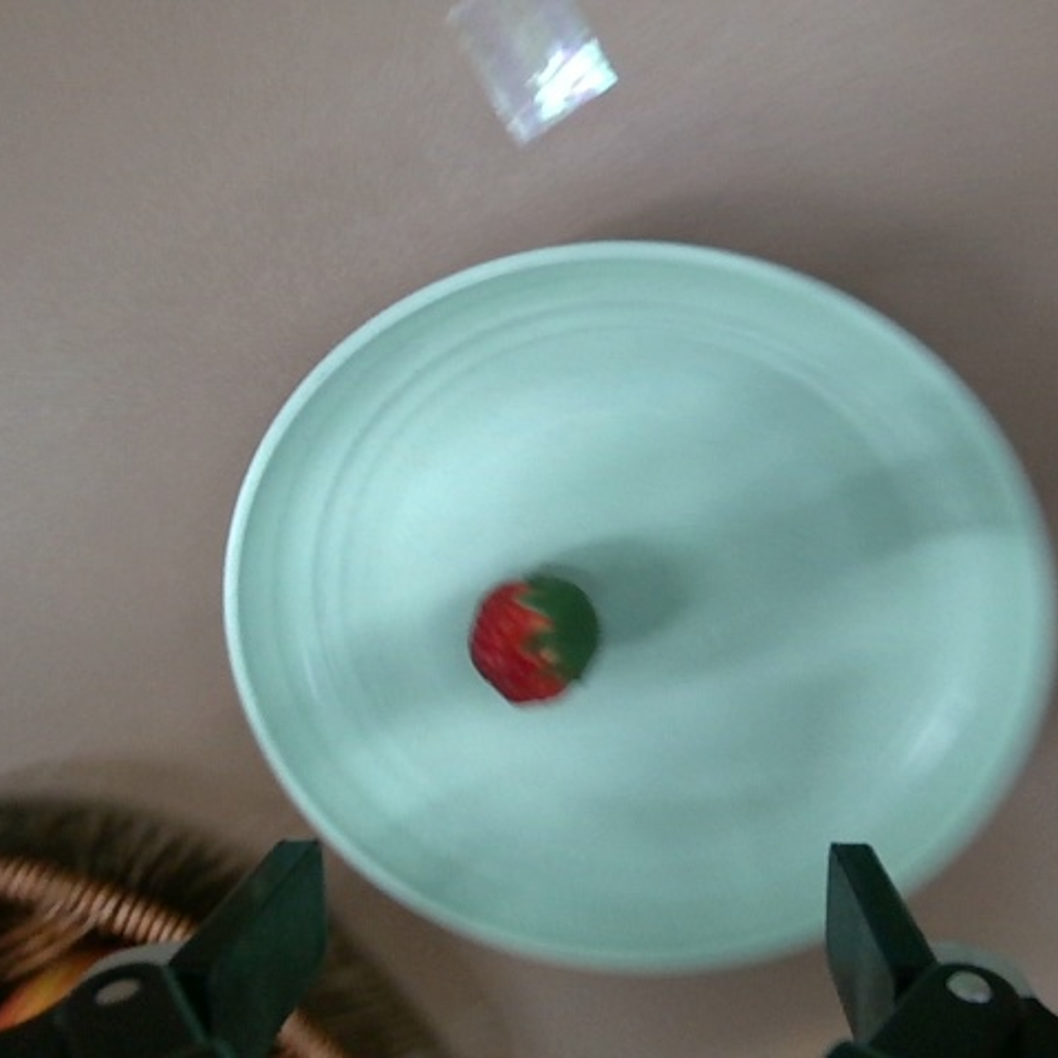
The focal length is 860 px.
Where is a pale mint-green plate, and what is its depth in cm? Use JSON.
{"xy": [794, 519], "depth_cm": 21.3}
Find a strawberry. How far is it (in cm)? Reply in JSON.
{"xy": [534, 633], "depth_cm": 20.3}
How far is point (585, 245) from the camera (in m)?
0.18
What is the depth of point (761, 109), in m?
0.18
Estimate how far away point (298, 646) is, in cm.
22.0
